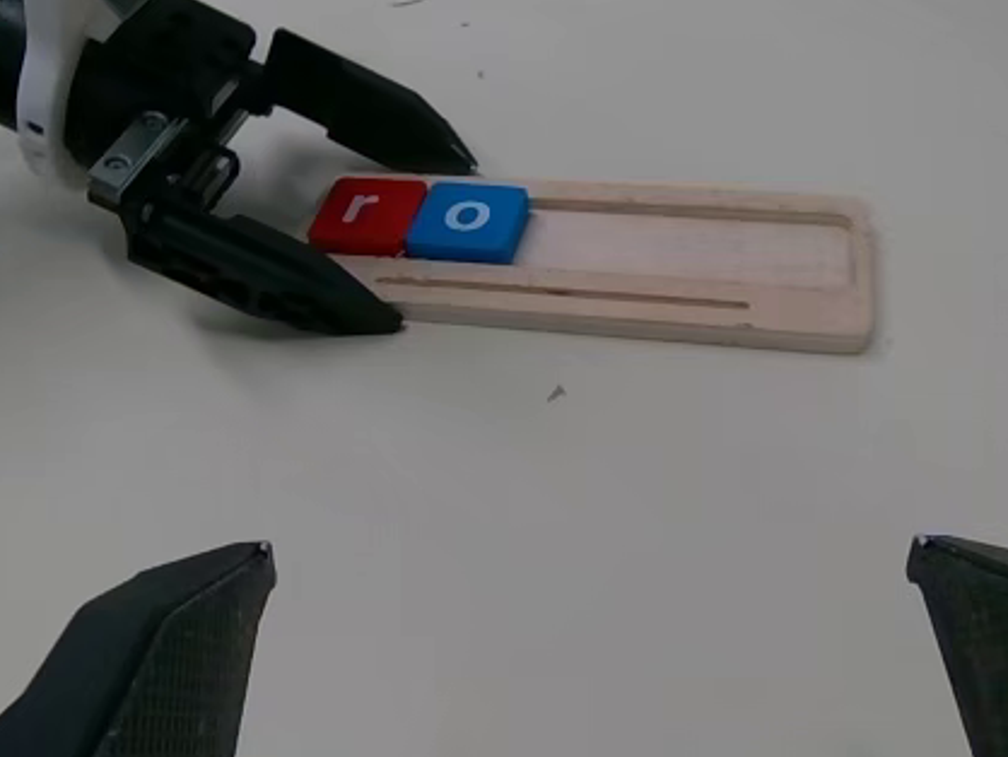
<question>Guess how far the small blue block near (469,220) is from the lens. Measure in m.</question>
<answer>0.282 meters</answer>
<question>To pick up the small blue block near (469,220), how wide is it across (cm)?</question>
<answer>3.3 centimeters</answer>
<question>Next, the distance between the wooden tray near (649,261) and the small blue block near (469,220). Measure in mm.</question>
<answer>55 millimeters</answer>
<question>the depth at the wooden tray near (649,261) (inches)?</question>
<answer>10.8 inches</answer>
